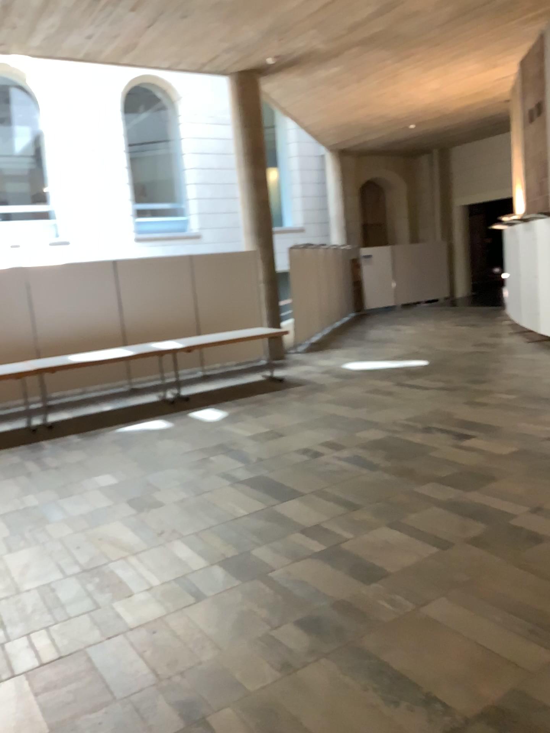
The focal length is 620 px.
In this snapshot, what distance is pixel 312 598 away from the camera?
2.92m

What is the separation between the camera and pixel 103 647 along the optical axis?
271cm

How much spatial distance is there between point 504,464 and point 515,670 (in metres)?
2.35

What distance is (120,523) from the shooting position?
406cm

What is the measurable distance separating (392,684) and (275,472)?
261cm

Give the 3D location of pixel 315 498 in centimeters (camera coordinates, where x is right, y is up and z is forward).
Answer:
(28, -96, 421)

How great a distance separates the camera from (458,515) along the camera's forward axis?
12.1ft

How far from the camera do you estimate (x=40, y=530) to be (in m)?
4.08

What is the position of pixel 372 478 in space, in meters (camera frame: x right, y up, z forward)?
(0.72, -0.87, 4.48)

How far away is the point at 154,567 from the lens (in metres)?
3.41

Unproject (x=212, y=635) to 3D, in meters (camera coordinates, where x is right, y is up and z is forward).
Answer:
(-0.27, -1.22, 2.70)

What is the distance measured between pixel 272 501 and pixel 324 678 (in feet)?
6.27

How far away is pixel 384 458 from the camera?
4.89 m

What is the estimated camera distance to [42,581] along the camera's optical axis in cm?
338

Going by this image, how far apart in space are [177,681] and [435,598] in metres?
1.20

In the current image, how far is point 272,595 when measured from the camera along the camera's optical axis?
298 cm
